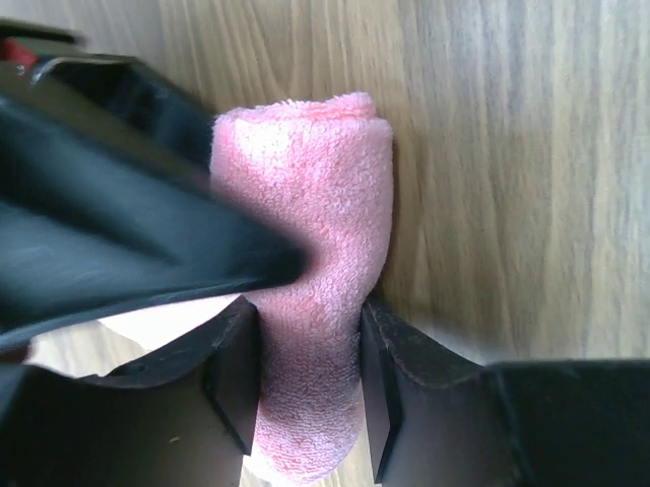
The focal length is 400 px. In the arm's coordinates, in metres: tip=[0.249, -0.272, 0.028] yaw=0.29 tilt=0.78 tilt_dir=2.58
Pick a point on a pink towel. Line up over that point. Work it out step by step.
Pink towel: at (308, 164)
Where the gripper would land: (329, 281)
Error right in the image: about 0.015 m, ignoring height (the point only appears left of the landing spot because of the viewpoint)
Error up in the image: about 0.051 m
Image right, in the arm's axes = (cos(yaw), sin(yaw)) = (cos(0.29), sin(0.29)) = (0.958, 0.286)
Image up, in the arm's axes = (-sin(yaw), cos(yaw)) = (-0.286, 0.958)
Move = error right * image right + error up * image up = 0.015 * (0.958, 0.286) + 0.051 * (-0.286, 0.958) = (0.000, 0.053) m
Goal = tip + move = (0.249, -0.272) + (0.000, 0.053) = (0.249, -0.219) m
Distance to move = sqrt(0.000^2 + 0.053^2) = 0.053 m
Lined up already (within 0.02 m)? 0.053 >= 0.02, so no
